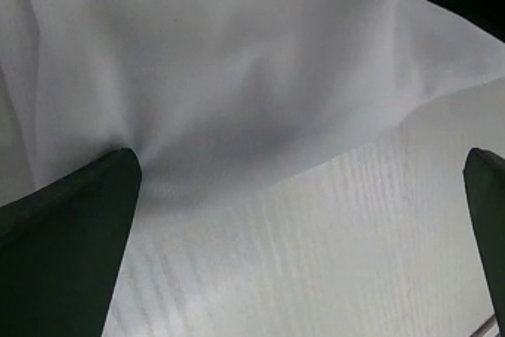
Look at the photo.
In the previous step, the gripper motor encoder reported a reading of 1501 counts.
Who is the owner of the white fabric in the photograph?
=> Cannot be determined from the photo.
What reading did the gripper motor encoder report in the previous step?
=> 1501 counts.
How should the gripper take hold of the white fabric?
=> Pinch a fold gently, then lift slowly.
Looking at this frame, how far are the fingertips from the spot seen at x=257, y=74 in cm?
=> 3cm
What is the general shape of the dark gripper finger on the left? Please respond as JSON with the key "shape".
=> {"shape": "tapered with a rounded tip"}
